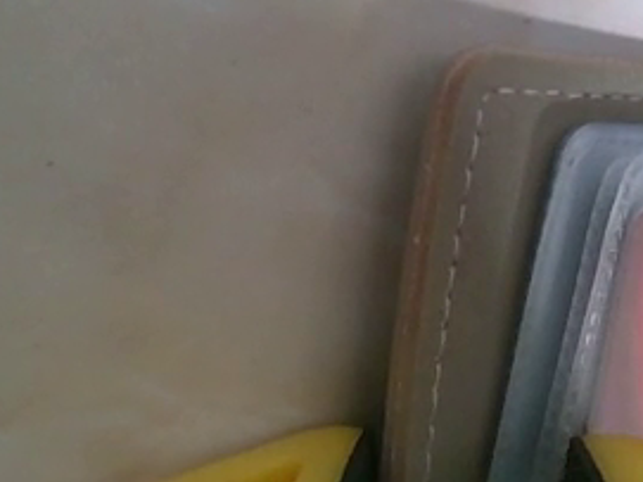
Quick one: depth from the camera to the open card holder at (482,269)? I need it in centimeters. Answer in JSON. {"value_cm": 8.6}
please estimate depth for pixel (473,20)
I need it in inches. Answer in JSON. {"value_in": 3.3}
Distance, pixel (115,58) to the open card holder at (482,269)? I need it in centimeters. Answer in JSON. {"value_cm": 3.7}
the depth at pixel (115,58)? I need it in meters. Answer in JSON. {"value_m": 0.072}
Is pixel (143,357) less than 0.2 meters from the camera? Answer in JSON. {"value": true}
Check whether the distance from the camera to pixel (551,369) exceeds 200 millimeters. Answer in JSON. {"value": false}
